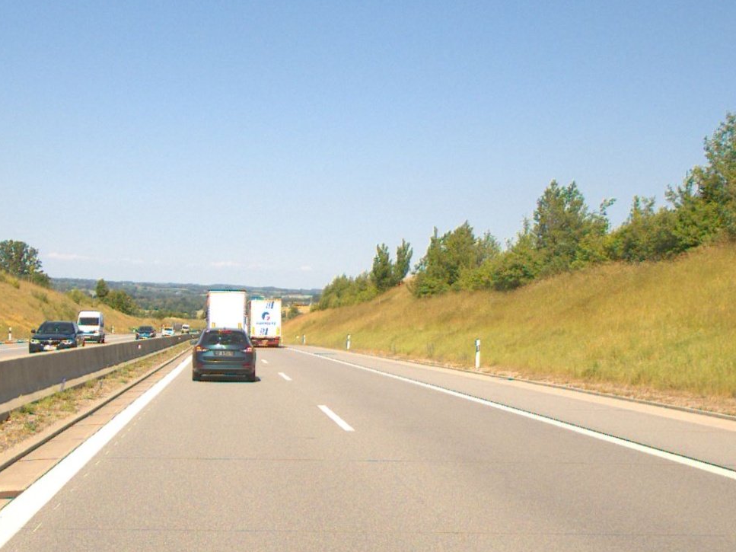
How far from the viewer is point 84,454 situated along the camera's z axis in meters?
14.2

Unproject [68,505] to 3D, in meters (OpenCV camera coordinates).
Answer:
(-2.53, 1.85, 10.17)

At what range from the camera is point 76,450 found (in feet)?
48.5

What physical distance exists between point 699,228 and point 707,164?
3.14 m

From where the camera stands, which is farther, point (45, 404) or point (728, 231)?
point (728, 231)

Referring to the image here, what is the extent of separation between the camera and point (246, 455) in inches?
574

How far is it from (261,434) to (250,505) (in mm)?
6928

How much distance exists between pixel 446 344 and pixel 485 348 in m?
9.16

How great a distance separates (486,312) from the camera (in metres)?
71.3

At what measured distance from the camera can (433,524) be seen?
32.1 ft

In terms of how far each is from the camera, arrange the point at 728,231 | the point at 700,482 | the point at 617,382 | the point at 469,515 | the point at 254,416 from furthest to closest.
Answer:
the point at 728,231
the point at 617,382
the point at 254,416
the point at 700,482
the point at 469,515

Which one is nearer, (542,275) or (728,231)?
(728,231)

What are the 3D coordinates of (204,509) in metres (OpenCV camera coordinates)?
(-1.37, 1.86, 10.13)

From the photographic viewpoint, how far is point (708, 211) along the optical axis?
52.9 m

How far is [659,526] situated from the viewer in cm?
991

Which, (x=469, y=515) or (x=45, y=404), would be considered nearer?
(x=469, y=515)

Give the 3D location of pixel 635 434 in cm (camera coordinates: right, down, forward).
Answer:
(396, 226, 1867)

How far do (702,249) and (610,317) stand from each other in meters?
7.06

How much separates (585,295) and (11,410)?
4111cm

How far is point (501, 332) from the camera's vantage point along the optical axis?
6023 centimetres

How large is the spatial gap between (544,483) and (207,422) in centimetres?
821

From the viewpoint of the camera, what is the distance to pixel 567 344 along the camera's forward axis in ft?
149

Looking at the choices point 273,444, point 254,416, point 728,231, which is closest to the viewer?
point 273,444
